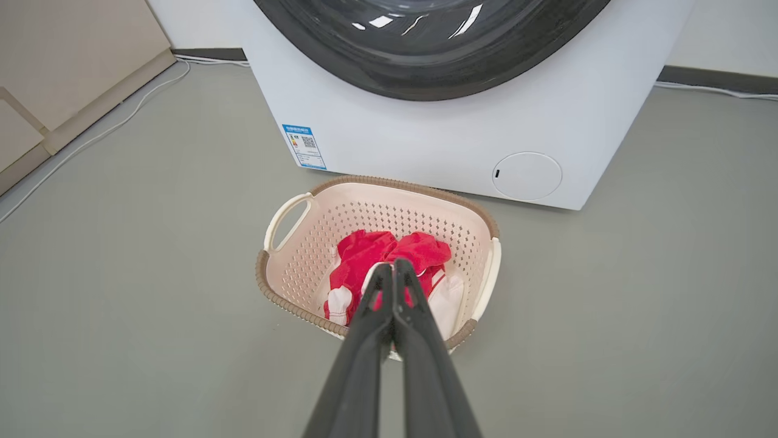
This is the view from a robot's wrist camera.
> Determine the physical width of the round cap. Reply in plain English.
I'd put it at 113 millimeters.
